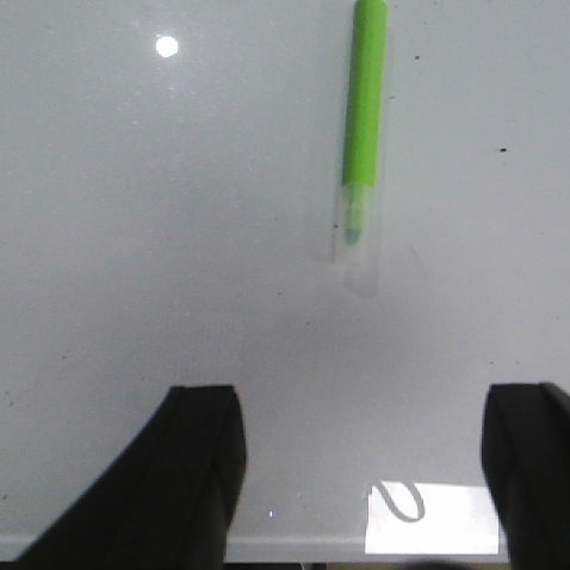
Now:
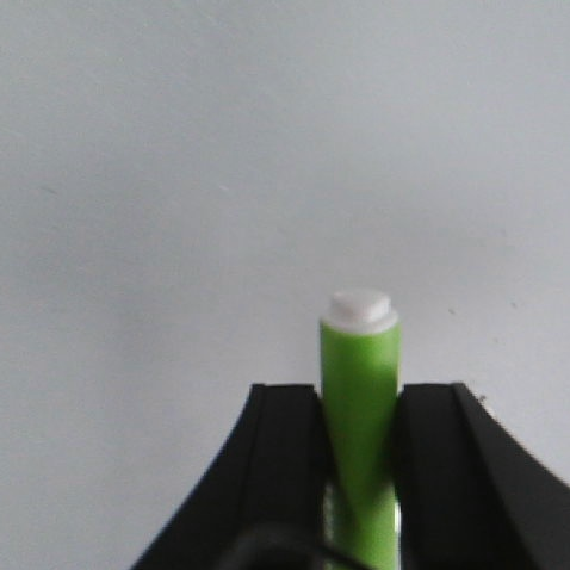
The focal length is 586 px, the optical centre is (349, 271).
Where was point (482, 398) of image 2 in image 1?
[406, 64]
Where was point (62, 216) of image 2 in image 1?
out of view
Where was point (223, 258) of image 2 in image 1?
out of view
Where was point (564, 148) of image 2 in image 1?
out of view
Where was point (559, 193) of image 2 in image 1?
out of view
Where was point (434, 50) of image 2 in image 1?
out of view
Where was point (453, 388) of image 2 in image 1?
on the gripper
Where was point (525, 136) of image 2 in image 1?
out of view
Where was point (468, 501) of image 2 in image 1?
on the gripper
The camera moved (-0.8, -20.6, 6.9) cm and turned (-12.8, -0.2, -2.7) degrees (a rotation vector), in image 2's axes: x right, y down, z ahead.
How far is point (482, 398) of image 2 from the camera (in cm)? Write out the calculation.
In image 1: (406, 64)
Lens distortion: small
With the camera's turn undone = (406, 64) rotated by (12.8, 0.2, 2.7) degrees = (429, -95)
Parallax in y = -95 - 398 = -493 px
Pixels from centre = -95 - 271 = -366 px
Depth = (focal length × move down - pixels from centre × move ahead) / parallax = (586 × (-20.6) - (-366) × 6.9) / (-493) = (-12071.6 - (-2525.4)) / (-493) = -9546.2 / (-493) = 19.4 cm
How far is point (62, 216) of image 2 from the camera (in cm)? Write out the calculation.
In image 1: out of view, so can't triangulate
Depth by eye ≈ 18.2 cm
